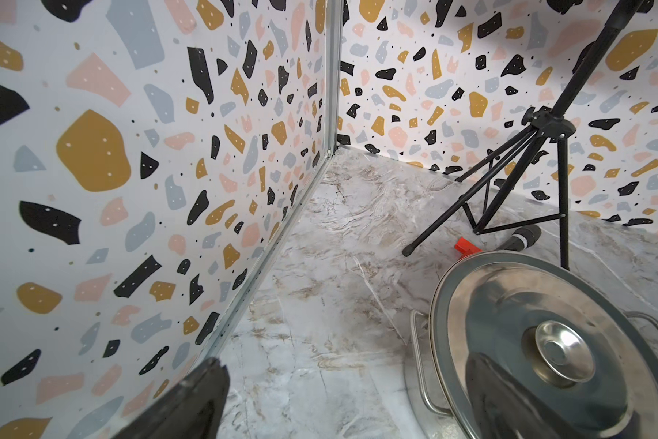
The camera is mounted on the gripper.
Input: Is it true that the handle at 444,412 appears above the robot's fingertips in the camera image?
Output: no
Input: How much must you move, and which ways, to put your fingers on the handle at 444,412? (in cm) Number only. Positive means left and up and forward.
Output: (-9.9, -17.9, 8.0)
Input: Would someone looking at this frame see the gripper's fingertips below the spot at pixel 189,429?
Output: no
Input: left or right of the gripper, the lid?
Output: right
